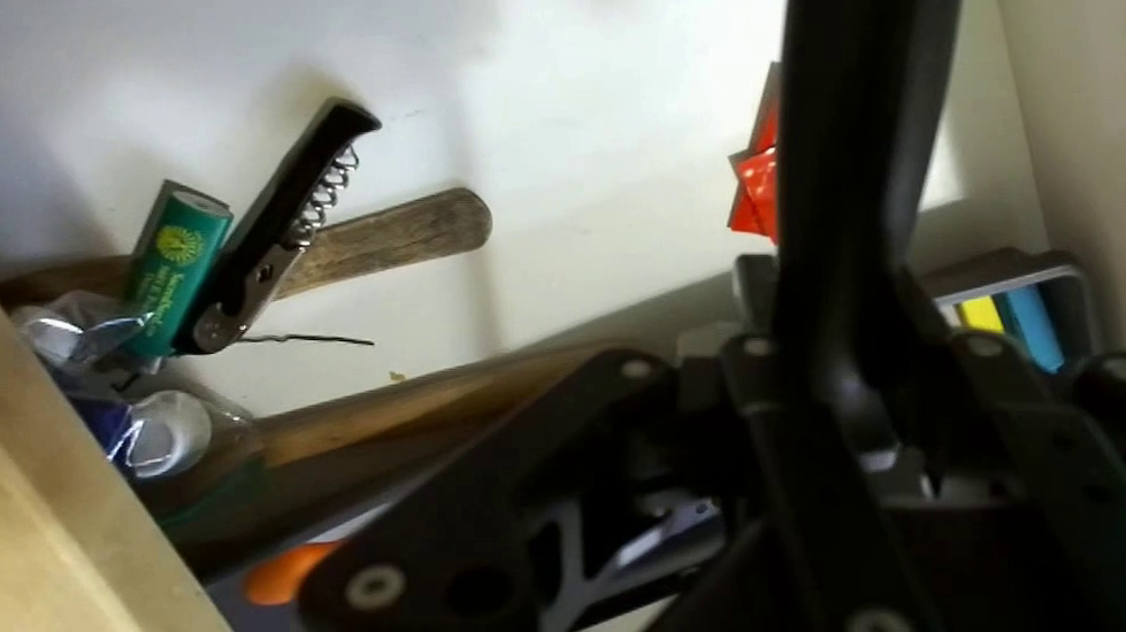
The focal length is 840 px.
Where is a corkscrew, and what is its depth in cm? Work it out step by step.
Position in the image: (276, 231)
Opposite edges: (193, 352), (361, 107)
Span in the image = sqrt((361 - 193)**2 + (352 - 107)**2) = 297 px
Physical span ~ 13.0 cm
Distance from the camera = focal length * physical span / span in the image = 840 * 13.0 / 297 = 36.8 cm
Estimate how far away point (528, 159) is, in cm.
37.0
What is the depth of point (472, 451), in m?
0.10
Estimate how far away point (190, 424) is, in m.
0.37
